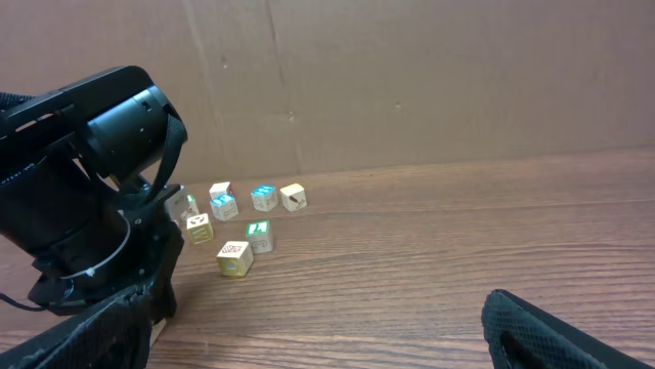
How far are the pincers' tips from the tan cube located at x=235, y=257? 31.6 centimeters
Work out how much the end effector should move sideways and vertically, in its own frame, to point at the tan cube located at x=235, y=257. 10.6 centimeters left; 17.0 centimeters down
